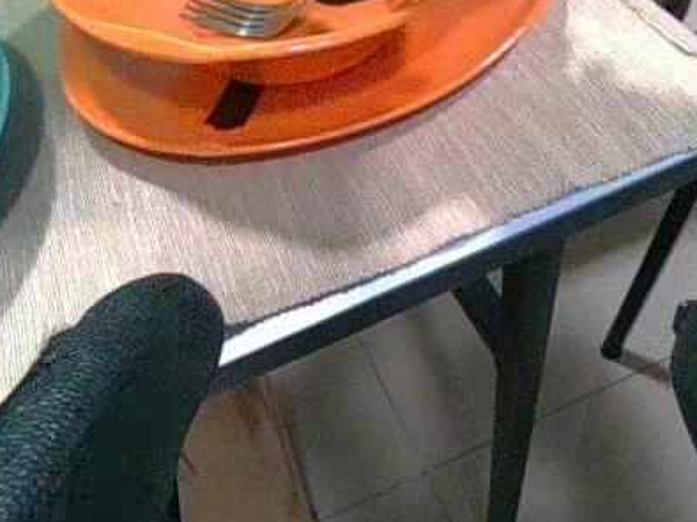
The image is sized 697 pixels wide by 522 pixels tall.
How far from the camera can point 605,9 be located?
0.30m

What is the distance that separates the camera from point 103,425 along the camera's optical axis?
6.8 cm

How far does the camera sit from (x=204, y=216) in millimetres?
258

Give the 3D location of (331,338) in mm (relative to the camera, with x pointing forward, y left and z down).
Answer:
(242, 6, 26)

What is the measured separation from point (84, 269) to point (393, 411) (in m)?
0.66

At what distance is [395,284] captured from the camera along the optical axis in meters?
0.24

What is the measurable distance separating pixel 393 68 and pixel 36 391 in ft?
0.78

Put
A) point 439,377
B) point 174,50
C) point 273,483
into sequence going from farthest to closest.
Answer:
point 439,377
point 273,483
point 174,50

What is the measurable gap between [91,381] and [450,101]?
0.755 ft

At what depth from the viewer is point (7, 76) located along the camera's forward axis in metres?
0.27

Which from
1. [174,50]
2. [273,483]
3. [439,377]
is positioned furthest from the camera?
[439,377]

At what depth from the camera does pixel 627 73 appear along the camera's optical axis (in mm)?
279

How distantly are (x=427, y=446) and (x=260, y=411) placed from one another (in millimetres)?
327

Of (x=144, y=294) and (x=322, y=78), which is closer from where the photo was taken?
(x=144, y=294)

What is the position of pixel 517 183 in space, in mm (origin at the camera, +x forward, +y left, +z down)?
(252, -60, -27)

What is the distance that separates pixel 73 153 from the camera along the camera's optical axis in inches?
11.16

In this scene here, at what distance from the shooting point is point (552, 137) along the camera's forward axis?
26.4cm

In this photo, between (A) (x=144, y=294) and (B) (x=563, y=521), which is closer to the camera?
(A) (x=144, y=294)

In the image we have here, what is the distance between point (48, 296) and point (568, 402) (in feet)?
2.39

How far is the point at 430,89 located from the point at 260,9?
0.09m

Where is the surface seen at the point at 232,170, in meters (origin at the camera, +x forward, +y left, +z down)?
(0.269, 0.043, -0.033)

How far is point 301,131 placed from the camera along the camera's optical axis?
10.26 inches

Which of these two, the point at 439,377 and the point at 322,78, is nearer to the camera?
the point at 322,78
